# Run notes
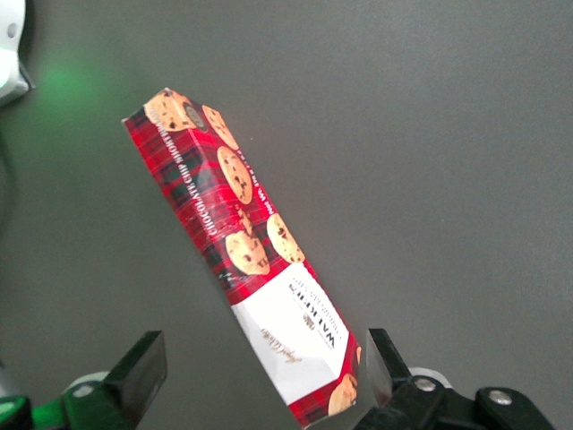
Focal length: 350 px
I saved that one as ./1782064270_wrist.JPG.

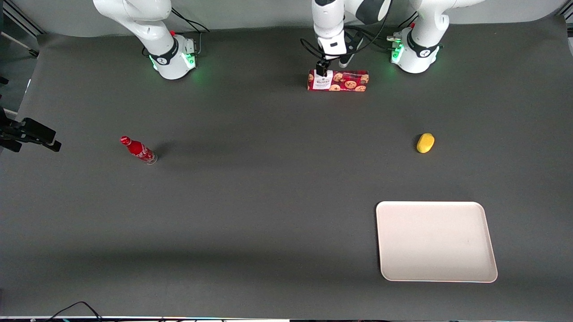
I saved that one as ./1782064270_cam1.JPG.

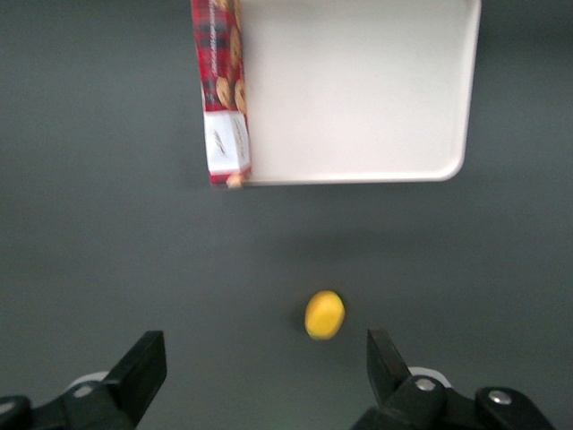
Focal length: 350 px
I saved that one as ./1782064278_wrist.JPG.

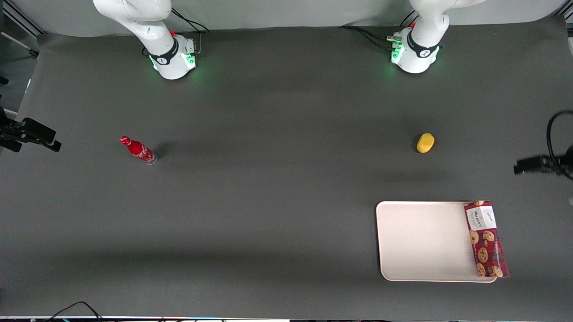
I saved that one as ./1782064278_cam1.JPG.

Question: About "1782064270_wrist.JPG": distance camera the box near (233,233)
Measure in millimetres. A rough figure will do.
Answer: 218 millimetres.

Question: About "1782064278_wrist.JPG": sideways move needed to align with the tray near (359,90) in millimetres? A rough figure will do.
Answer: 113 millimetres right.

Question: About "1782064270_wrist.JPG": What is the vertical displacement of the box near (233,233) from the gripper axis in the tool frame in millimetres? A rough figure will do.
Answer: 34 millimetres up.

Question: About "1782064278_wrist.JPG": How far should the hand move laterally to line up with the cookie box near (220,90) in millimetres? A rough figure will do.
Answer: 69 millimetres left.

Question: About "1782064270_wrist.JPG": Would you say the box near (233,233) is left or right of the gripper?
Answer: Left.

